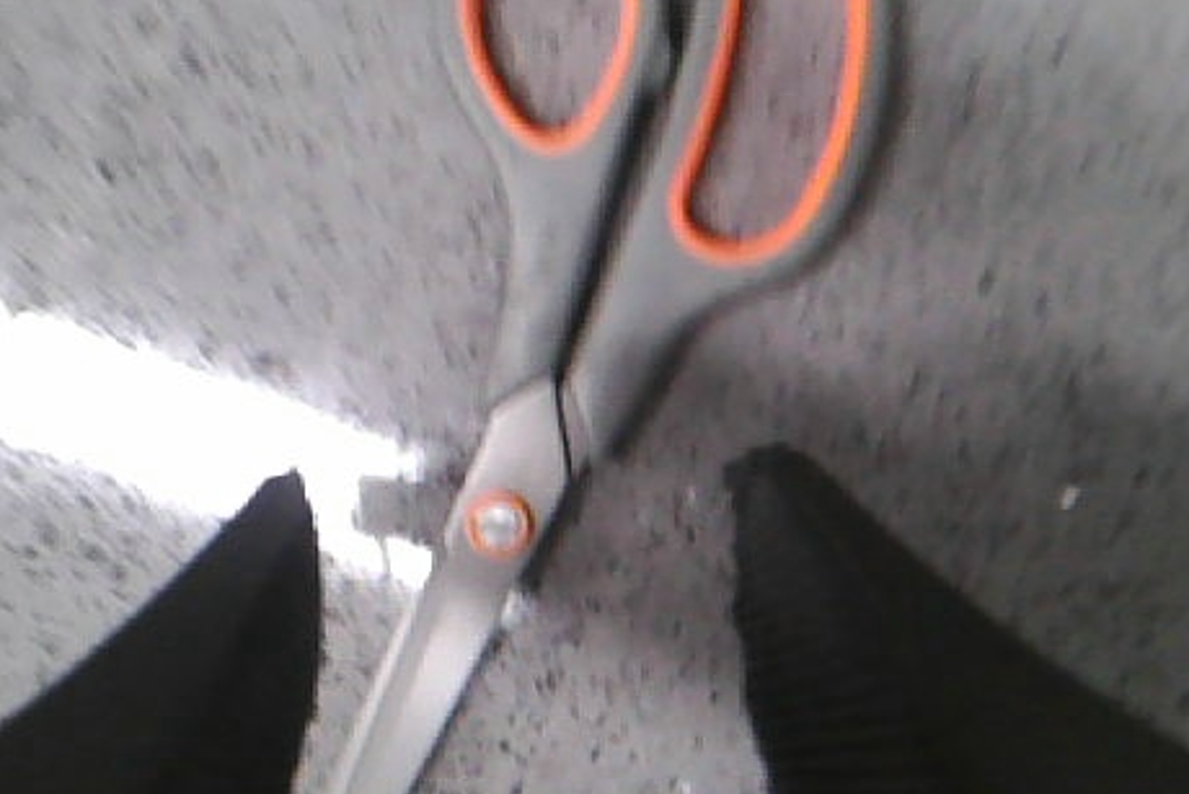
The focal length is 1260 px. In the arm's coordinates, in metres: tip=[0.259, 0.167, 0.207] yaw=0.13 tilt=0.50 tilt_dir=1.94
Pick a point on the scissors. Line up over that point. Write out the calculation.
Scissors: at (619, 267)
Where the gripper would land: (616, 472)
Gap right in the picture: about 0.002 m
Gap up in the picture: about 0.033 m
Picture right, in the arm's axes = (cos(yaw), sin(yaw)) = (cos(0.13), sin(0.13)) = (0.992, 0.130)
Picture up, in the arm's axes = (-sin(yaw), cos(yaw)) = (-0.130, 0.992)
Move = gap right * picture right + gap up * picture up = 0.002 * (0.992, 0.130) + 0.033 * (-0.130, 0.992) = (-0.002, 0.033) m
Goal = tip + move = (0.259, 0.167) + (-0.002, 0.033) = (0.257, 0.200) m
Distance to move = sqrt((-0.002)^2 + 0.033^2) = 0.033 m
Lined up before the move (within 0.02 m)? 0.033 >= 0.02, so no
